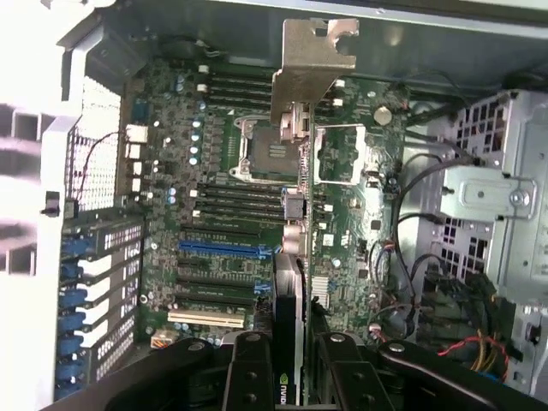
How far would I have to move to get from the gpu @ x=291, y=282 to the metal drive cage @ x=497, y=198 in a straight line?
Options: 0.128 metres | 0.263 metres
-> 0.263 metres
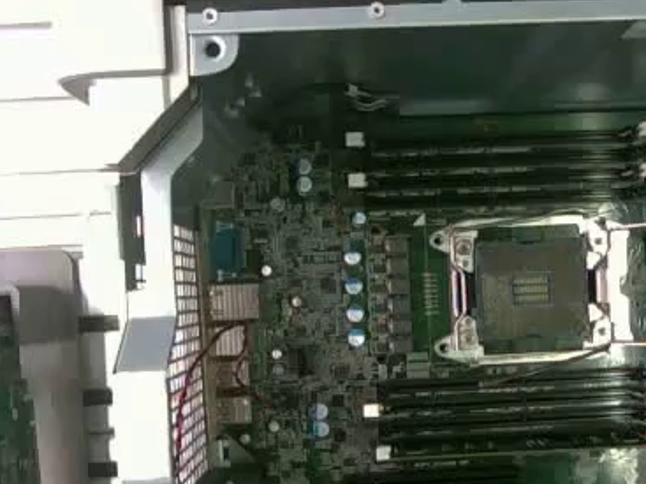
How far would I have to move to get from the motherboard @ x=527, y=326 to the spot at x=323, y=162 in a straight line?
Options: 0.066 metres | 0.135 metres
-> 0.135 metres
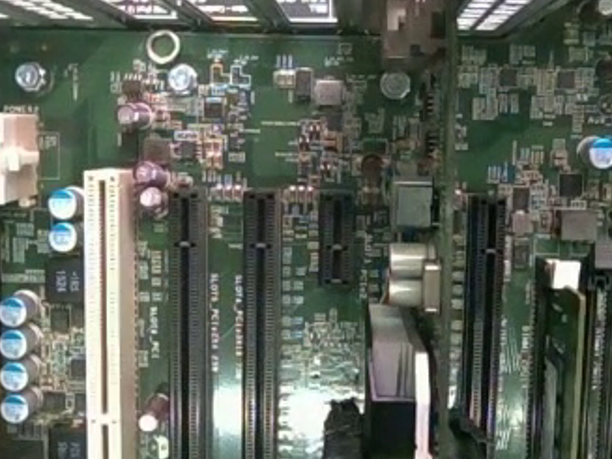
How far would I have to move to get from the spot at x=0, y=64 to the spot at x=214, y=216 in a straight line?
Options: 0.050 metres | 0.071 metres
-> 0.071 metres
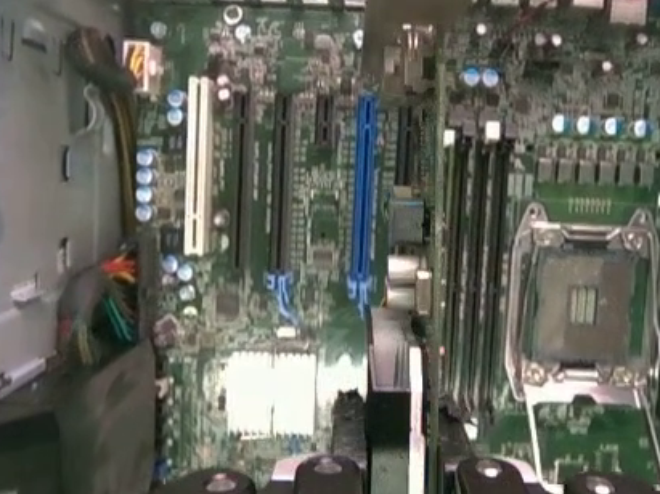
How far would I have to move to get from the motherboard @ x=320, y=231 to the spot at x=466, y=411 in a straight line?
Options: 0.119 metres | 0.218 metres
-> 0.119 metres
